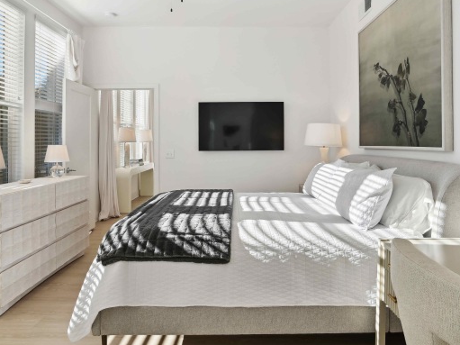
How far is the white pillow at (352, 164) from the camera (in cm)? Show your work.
Endpoints: (333, 162), (372, 166)
True size ≈ 35.3 cm
Apparent size = √((372 - 333)² + (166 - 162)²) = 39 px
Focal length ≈ 340 px
Distance from the camera = focal length · true size / apparent size = 340 · 35.3 / 39 = 307.7 cm
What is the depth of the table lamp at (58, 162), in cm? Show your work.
Endpoints: (56, 144), (56, 177)
True size ≈ 33.7 cm
Apparent size = 177 - 144 = 33 px
Distance from the camera = focal length · true size / apparent size = 340 · 33.7 / 33 = 347.2 cm
